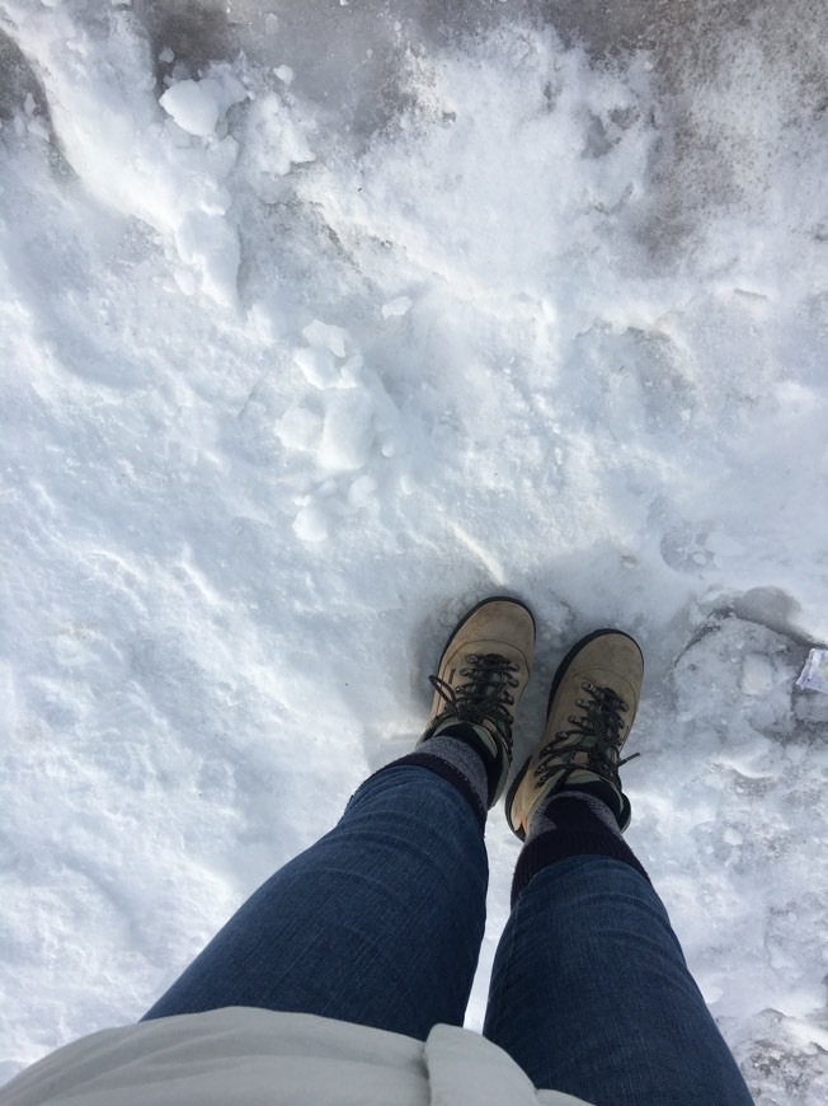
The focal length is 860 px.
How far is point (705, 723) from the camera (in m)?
1.084
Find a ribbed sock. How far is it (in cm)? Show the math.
Location: (570, 837)
Edge pixels: (521, 852), (616, 823)
Span in pixels = √((616 − 521)² + (852 − 823)²) = 99 px
Physical span ≈ 10.3 cm
Depth = focal length × physical span / span in pixels = 860 × 10.3 / 99 = 89.5 cm
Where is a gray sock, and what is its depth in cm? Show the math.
Location: (549, 814)
Edge pixels: (532, 818), (610, 810)
Span in pixels = √((610 − 532)² + (818 − 810)²) = 78 px
Physical span ≈ 8.6 cm
Depth = focal length × physical span / span in pixels = 860 × 8.6 / 78 = 94.8 cm
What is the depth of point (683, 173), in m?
0.966
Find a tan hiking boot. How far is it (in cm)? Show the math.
Location: (584, 729)
Edge pixels: (523, 838), (625, 634)
Span in pixels = √((625 − 523)² + (838 − 634)²) = 228 px
Physical span ≈ 27.6 cm
Depth = focal length × physical span / span in pixels = 860 × 27.6 / 228 = 104.1 cm
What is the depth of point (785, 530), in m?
1.025
